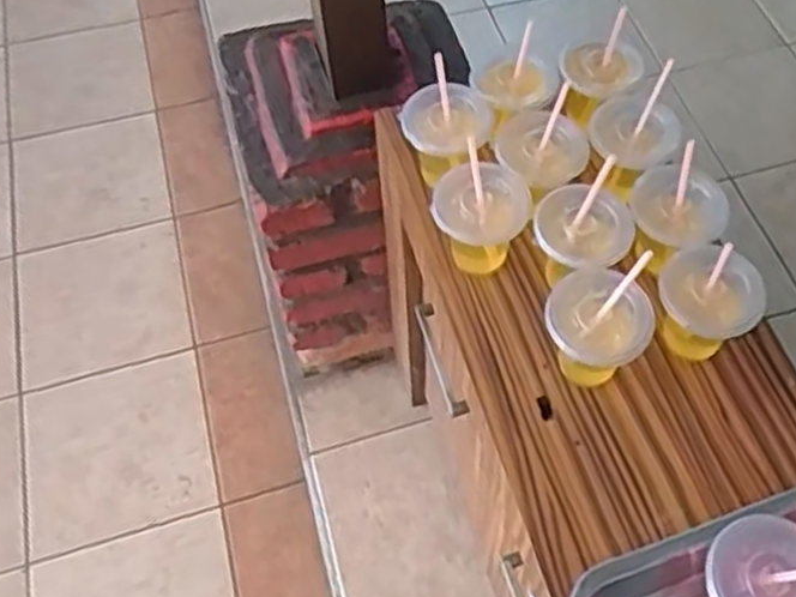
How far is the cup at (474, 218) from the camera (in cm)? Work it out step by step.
Edge pixels: (480, 161), (480, 275)
Real span ≈ 11.1 cm
Span in the image = 275 - 161 = 114 px
Focal length ≈ 900 px
Depth = focal length × real span / span in the image = 900 × 11.1 / 114 = 87.6 cm
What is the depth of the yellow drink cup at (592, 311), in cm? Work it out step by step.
Edge pixels: (597, 268), (597, 386)
Real span ≈ 10.5 cm
Span in the image = 386 - 268 = 118 px
Depth = focal length × real span / span in the image = 900 × 10.5 / 118 = 80.1 cm
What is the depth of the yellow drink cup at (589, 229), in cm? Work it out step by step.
Edge pixels: (614, 156), (550, 286)
Real span ≈ 13.4 cm
Span in the image = √((614 - 550)² + (286 - 156)²) = 145 px
Depth = focal length × real span / span in the image = 900 × 13.4 / 145 = 83.2 cm
